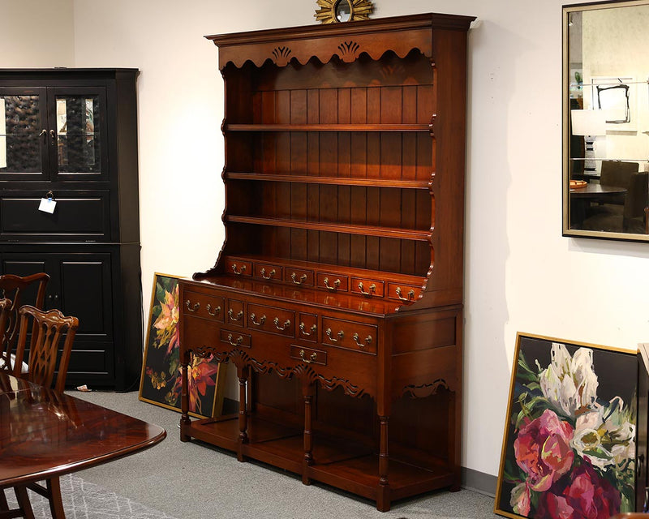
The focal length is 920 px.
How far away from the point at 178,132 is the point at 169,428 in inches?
73.2

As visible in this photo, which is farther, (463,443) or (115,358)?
(115,358)

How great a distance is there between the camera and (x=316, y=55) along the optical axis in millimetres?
4516

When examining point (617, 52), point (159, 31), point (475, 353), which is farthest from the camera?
point (159, 31)

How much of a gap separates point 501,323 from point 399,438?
2.93ft

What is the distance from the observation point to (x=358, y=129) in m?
4.42

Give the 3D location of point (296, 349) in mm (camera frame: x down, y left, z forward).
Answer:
(432, 135, 4441)

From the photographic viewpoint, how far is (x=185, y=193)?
19.3 ft

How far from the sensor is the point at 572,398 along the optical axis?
3.88m

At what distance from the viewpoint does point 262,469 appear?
473cm

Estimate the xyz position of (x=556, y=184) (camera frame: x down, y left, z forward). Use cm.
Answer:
(-32, -99, 395)

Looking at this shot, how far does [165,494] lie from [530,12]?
2.76 meters

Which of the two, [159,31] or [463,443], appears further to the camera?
[159,31]

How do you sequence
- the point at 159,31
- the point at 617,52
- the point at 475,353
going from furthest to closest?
the point at 159,31
the point at 475,353
the point at 617,52

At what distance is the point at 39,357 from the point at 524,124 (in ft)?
7.43

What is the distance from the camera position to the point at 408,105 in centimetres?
442

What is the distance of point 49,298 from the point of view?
6160 millimetres

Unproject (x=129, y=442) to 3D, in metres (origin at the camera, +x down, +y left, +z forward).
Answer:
(0.54, 0.57, 2.71)

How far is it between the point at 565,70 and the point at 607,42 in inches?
8.3

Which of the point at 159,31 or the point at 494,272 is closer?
the point at 494,272

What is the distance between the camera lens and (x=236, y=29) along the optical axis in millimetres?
5422

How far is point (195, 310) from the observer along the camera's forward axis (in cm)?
505

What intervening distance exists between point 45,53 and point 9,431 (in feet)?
14.2
